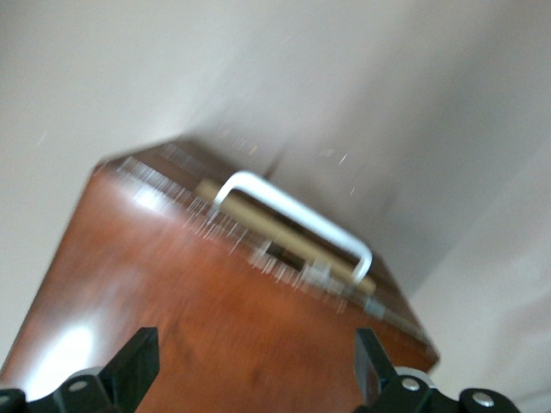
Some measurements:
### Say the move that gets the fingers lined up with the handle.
2.1 centimeters left, 7.6 centimeters up

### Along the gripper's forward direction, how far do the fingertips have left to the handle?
16.7 centimeters

